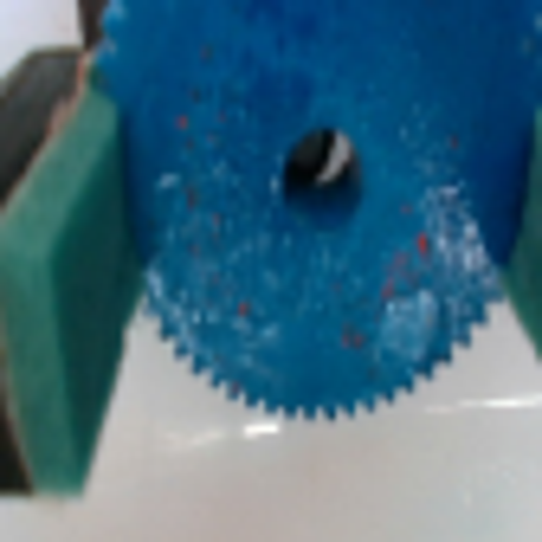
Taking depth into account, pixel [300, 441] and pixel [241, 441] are 5cm apart.
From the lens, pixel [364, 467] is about 43cm away.
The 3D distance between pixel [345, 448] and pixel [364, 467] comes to 3cm.
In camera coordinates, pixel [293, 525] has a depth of 44cm.
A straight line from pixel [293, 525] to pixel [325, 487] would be 5cm long.
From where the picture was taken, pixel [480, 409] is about 44cm away.
